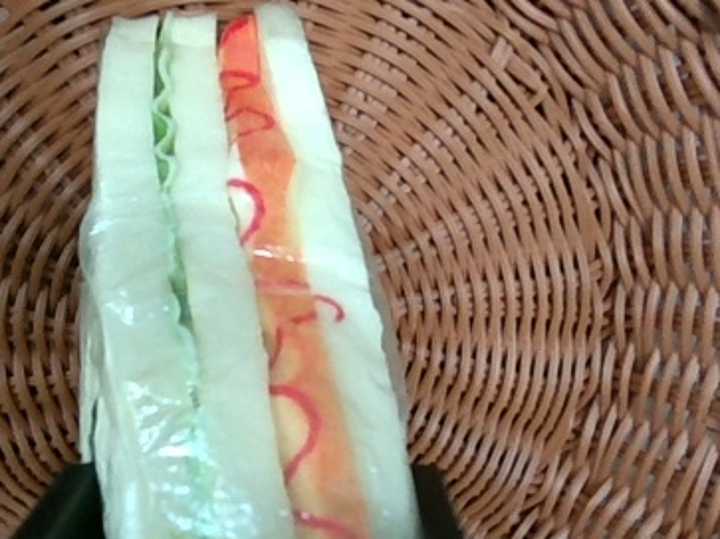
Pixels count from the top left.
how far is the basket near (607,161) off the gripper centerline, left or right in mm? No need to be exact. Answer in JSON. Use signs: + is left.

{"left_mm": -97}

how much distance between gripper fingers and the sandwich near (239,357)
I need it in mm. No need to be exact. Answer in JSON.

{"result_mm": 48}

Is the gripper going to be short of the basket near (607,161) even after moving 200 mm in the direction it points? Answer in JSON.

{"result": false}

